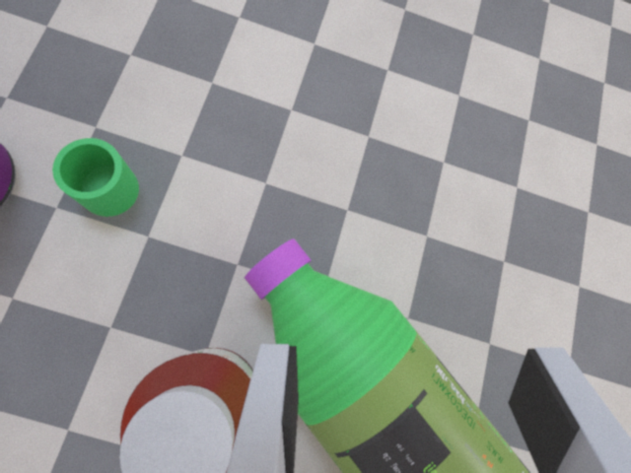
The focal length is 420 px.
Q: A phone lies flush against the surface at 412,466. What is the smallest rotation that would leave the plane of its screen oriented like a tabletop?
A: 18°
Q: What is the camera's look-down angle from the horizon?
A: 75°
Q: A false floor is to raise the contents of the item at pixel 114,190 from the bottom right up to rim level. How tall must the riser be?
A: 2.6 centimeters
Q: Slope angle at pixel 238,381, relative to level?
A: 61°
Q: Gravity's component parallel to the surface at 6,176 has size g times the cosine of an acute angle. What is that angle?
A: 0°
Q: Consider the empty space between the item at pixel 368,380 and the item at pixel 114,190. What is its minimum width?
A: 7.6 centimeters
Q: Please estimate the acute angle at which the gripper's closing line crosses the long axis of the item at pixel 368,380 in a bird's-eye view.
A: 50°
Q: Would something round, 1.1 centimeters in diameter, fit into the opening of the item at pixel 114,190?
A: Yes
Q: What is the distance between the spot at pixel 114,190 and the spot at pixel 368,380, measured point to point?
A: 14.6 centimeters
